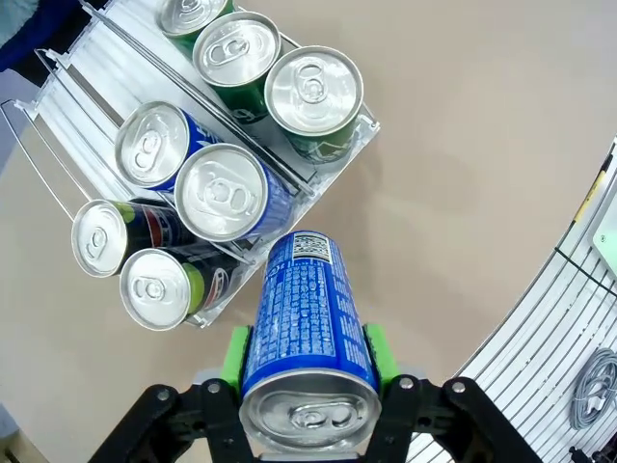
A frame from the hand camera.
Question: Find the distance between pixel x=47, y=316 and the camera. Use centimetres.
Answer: ~34.6 centimetres.

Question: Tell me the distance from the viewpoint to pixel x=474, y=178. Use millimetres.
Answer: ~305 millimetres.

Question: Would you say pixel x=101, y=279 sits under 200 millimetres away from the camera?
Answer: No.

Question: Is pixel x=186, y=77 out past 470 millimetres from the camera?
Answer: No.

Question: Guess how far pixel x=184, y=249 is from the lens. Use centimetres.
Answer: ~22.5 centimetres.

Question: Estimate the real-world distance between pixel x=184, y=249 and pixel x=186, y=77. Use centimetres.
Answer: ~19.8 centimetres.

